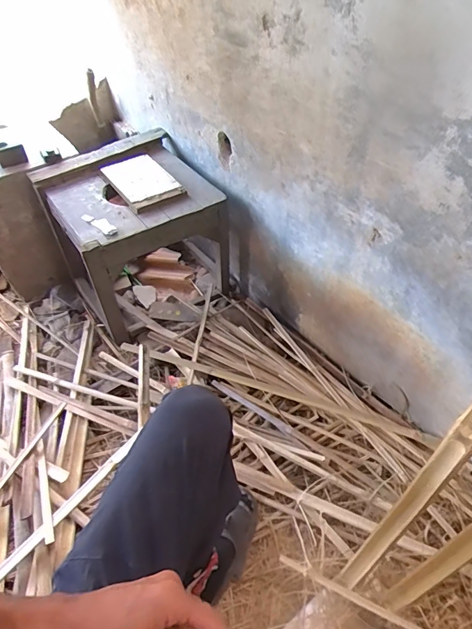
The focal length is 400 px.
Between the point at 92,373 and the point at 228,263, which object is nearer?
the point at 92,373

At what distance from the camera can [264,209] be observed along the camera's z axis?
105.9cm

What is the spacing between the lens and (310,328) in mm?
1170

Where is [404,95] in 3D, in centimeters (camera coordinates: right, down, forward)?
(26.9, -34.9, 64.4)

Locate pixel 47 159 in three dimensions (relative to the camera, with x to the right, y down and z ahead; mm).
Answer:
(-516, -424, 1105)

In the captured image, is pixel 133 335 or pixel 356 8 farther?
pixel 133 335

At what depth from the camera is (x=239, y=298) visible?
1.394 meters

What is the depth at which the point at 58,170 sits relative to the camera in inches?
43.68

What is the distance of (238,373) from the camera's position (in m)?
1.125

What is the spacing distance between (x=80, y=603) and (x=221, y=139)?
1.028 m

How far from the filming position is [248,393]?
3.628 ft

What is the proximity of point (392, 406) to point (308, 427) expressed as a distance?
222mm

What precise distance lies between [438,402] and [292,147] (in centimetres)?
64.9

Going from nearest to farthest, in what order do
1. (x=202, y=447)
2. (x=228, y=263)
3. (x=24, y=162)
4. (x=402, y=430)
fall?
1. (x=202, y=447)
2. (x=402, y=430)
3. (x=24, y=162)
4. (x=228, y=263)

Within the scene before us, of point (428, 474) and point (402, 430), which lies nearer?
point (428, 474)

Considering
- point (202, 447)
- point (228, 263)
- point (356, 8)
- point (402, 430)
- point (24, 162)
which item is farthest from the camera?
point (228, 263)

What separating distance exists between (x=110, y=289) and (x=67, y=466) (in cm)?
45.5

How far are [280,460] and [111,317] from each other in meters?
0.605

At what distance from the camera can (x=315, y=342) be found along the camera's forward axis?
1174 millimetres

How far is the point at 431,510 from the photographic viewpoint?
2.912 feet

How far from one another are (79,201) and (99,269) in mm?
217

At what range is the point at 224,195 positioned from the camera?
3.573 feet

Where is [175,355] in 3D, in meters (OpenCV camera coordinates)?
(-0.175, 0.119, 1.157)
